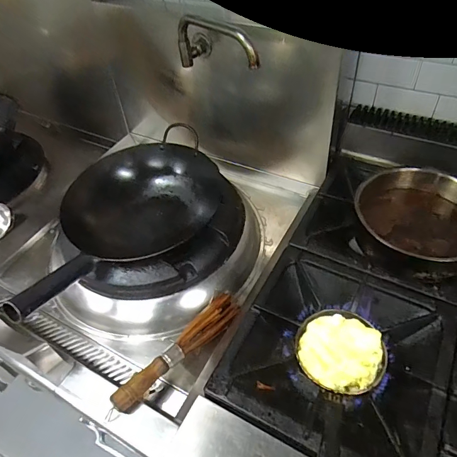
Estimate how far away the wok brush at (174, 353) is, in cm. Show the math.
Edge pixels: (109, 414), (233, 298)
True span across the view ≈ 29.3 cm
Span in the image = √((233 - 109)² + (414 - 298)²) = 170 px
Focal length ≈ 380 px
Distance = focal length · true span / span in the image = 380 · 29.3 / 170 = 65.5 cm
